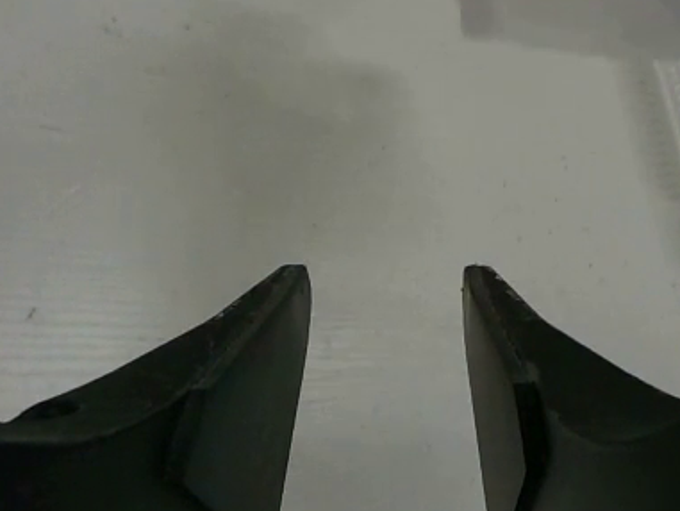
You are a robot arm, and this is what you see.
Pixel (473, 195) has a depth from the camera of 46 centimeters.
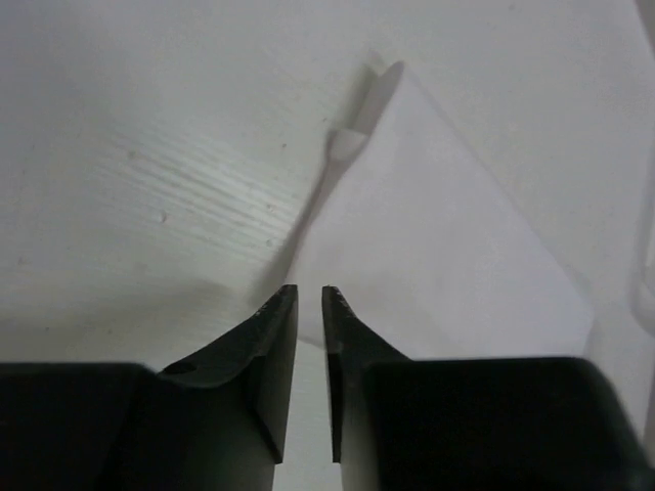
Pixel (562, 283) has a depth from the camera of 39 centimeters.
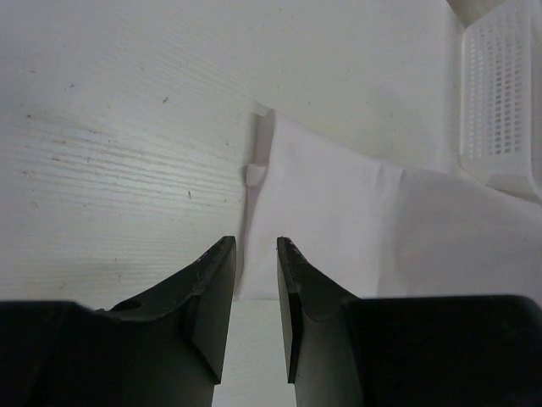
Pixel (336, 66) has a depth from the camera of 35 centimeters.
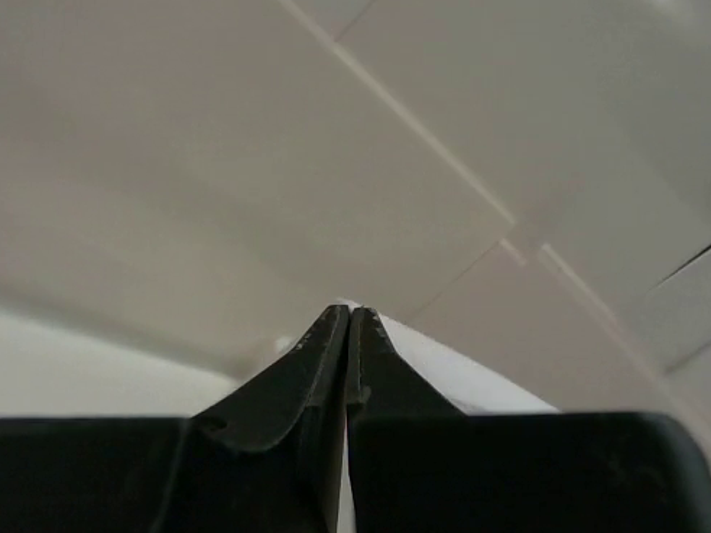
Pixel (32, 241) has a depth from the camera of 73 centimeters.
